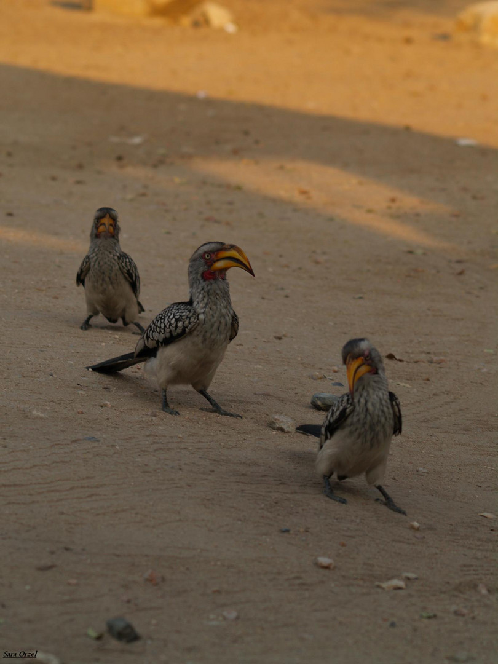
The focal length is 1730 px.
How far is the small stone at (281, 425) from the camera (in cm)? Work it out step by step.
Opposite edges: (268, 420), (295, 427)
True size: about 20.1 cm
Size in pixels = sqrt((295 - 268)^2 + (427 - 420)^2) = 28 px
Depth = focal length * true size / size in pixels = 1730 * 20.1 / 28 = 1241.9 cm
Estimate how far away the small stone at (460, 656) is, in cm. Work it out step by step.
Opposite edges: (446, 657), (475, 657)
True size: about 13.1 cm
Size in pixels = 475 - 446 = 29 px
Depth = focal length * true size / size in pixels = 1730 * 13.1 / 29 = 781.5 cm
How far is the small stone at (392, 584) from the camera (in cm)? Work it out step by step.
Opposite edges: (376, 585), (405, 583)
True size: about 15.0 cm
Size in pixels = sqrt((405 - 376)^2 + (585 - 583)^2) = 29 px
Depth = focal length * true size / size in pixels = 1730 * 15.0 / 29 = 894.8 cm
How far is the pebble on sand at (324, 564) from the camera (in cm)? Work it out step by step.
Opposite edges: (315, 562), (334, 564)
True size: about 10.0 cm
Size in pixels = sqrt((334 - 315)^2 + (564 - 562)^2) = 19 px
Depth = focal length * true size / size in pixels = 1730 * 10.0 / 19 = 910.5 cm
